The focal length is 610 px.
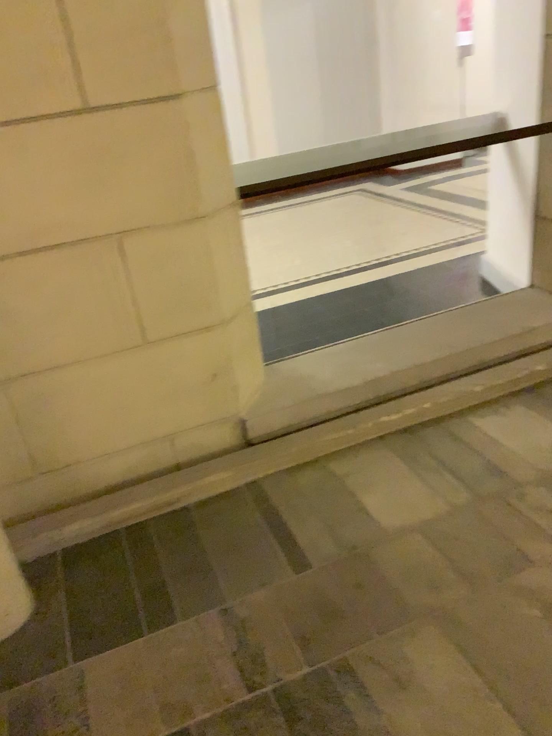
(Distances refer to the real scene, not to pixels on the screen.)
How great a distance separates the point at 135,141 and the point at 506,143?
6.82ft

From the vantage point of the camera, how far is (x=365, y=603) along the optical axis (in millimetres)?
1692

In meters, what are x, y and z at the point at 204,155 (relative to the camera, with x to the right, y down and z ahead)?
(-0.23, -0.68, 2.03)

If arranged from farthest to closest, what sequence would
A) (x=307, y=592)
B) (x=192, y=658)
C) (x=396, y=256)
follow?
(x=396, y=256) → (x=307, y=592) → (x=192, y=658)

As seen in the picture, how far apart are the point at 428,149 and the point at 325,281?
1322mm

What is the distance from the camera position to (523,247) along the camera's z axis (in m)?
3.35

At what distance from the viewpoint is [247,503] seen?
2160 millimetres

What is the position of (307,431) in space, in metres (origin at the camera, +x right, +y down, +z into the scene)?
(0.13, 0.28, 2.42)

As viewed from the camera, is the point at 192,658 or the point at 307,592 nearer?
the point at 192,658

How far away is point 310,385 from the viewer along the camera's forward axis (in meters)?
2.57

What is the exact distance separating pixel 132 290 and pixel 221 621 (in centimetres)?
110

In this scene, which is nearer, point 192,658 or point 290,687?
point 290,687

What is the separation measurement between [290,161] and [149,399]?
4.37 feet

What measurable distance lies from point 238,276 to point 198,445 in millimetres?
698

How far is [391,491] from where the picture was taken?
2109 mm

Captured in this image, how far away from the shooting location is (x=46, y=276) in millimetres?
1994

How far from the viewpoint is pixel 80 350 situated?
2127mm

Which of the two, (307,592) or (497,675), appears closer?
(497,675)

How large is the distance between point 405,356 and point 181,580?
1395 millimetres

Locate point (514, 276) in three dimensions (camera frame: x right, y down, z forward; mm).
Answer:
(1332, -466, 3395)

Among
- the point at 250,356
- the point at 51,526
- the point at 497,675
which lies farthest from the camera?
the point at 250,356

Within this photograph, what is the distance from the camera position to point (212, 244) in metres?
2.14

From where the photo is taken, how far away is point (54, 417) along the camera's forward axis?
2186 millimetres
